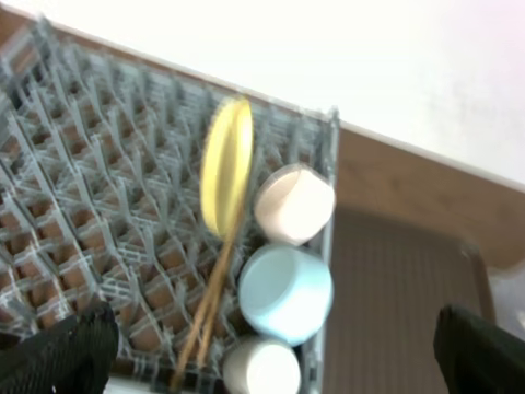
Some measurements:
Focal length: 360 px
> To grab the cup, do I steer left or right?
left
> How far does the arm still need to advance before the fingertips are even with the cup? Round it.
around 0.17 meters
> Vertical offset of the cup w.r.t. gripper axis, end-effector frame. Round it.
0.24 meters down
